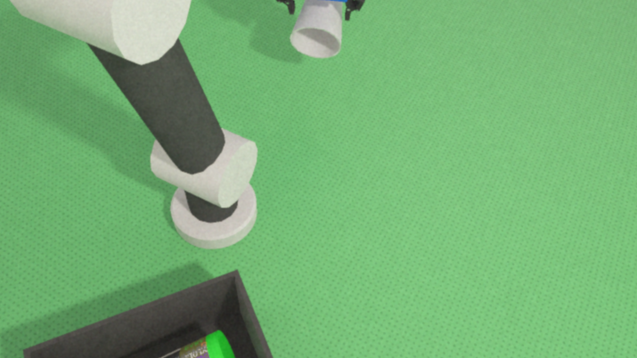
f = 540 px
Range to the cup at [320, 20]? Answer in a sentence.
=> The cup at [320, 20] has a depth from the camera of 92.5cm.
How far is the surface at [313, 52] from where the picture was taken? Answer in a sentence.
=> The camera sees the surface at [313, 52] at a depth of 100.1cm.
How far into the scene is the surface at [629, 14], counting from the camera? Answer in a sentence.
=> The z-distance from the camera to the surface at [629, 14] is 127.8cm.
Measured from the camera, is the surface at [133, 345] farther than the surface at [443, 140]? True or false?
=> False
